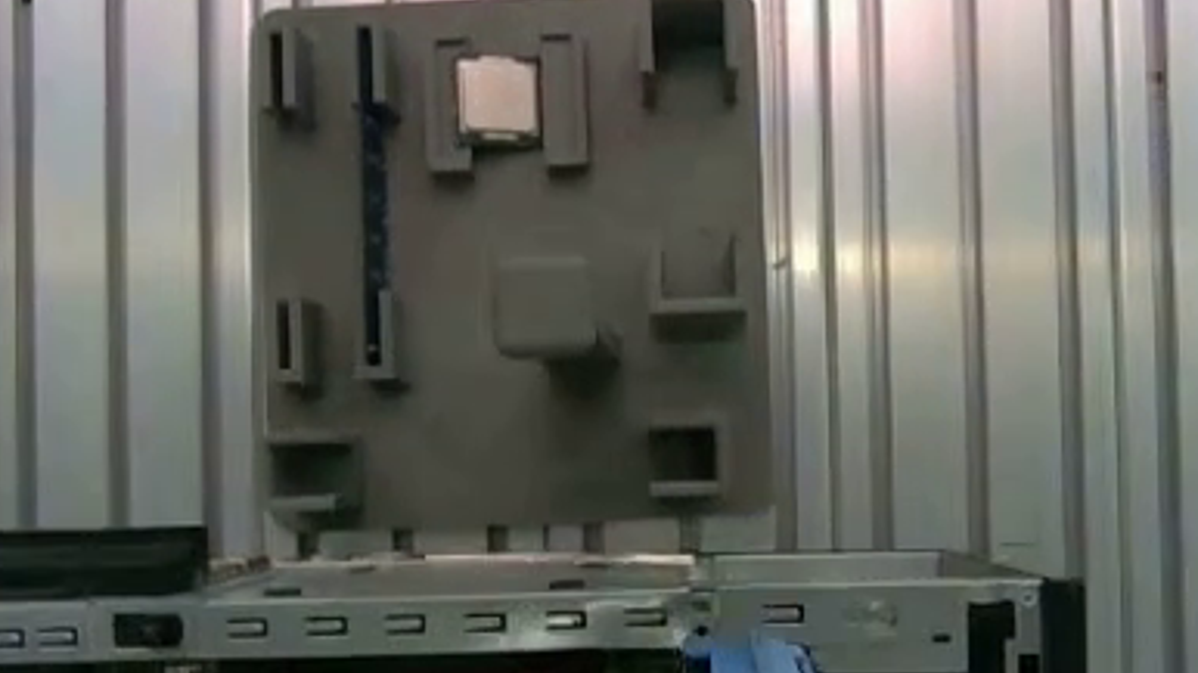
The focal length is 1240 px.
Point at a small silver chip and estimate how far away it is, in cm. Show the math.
Location: (495, 85)
Edges: (498, 57), (498, 144)
Span in the image = 144 - 57 = 87 px
Real span ≈ 3.6 cm
Distance = focal length × real span / span in the image = 1240 × 3.6 / 87 = 51.3 cm
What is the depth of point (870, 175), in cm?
51.7
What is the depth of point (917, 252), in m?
0.516
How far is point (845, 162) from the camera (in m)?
0.517
